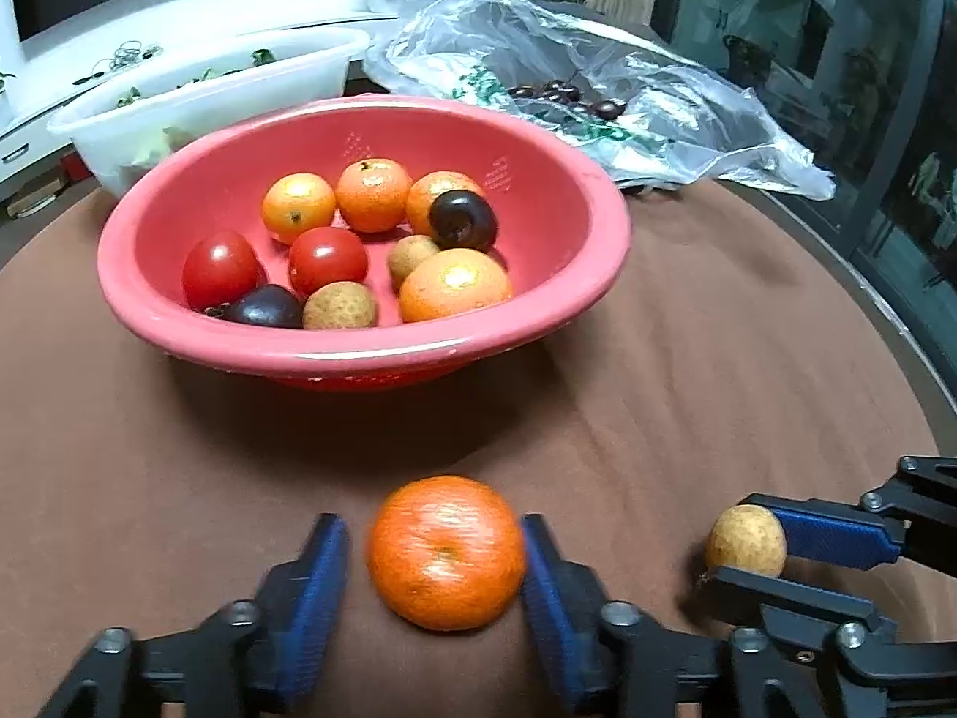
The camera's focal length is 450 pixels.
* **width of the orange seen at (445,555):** 4.2 centimetres.
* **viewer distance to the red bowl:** 17.9 centimetres.
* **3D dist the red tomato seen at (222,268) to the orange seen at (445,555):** 13.8 centimetres.
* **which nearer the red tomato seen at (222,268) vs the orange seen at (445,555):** The orange.
